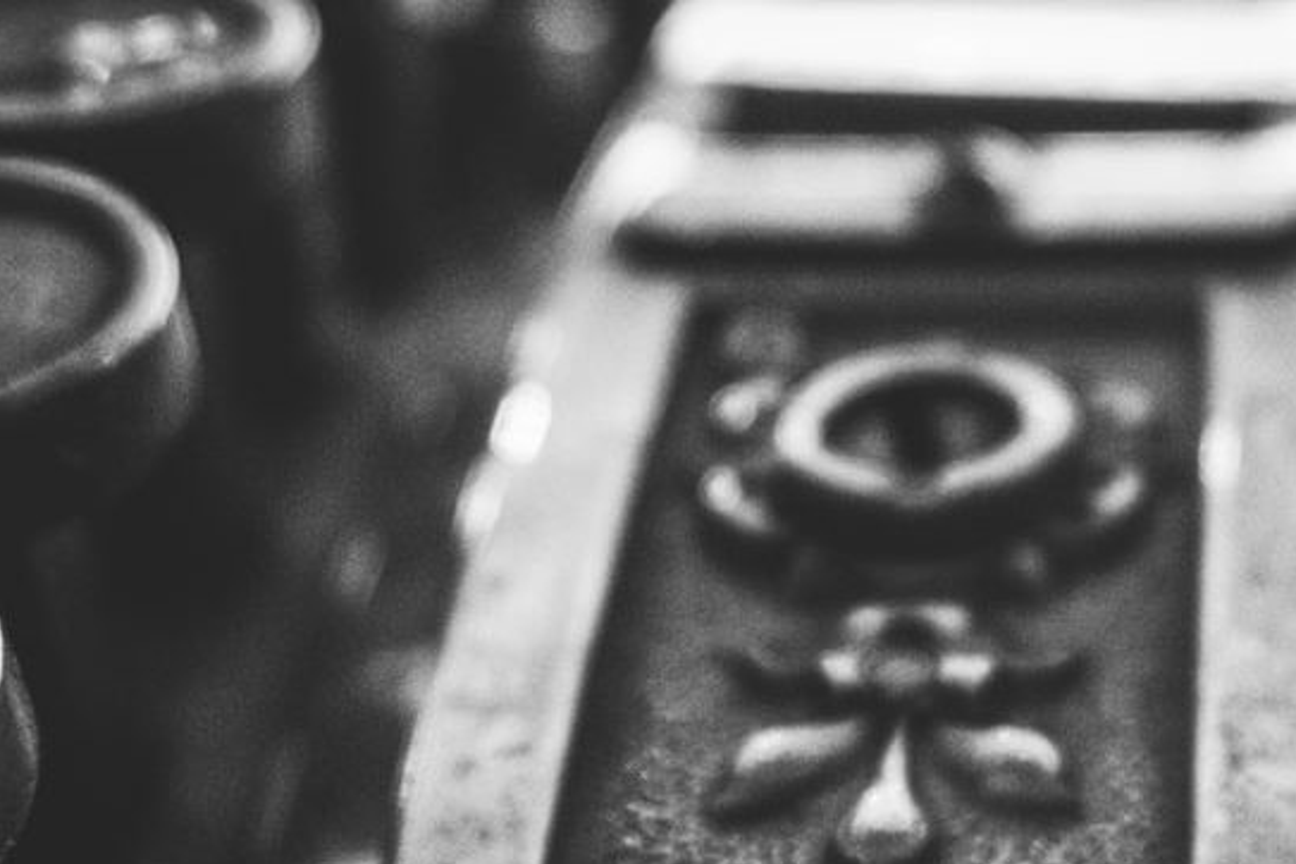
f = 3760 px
(1) How far back from the lens is the circular metal boss? Answer in centimetres. Just the number.
Solution: 18.2
(2) What is the true length of the circular metal boss, not its size in pixels? Answer in centimetres. Just the number.
Solution: 1.5
(3) From where this photo was taken, how far away is the floral relief ornament? Answer in centimetres. Just the number.
Solution: 17.0
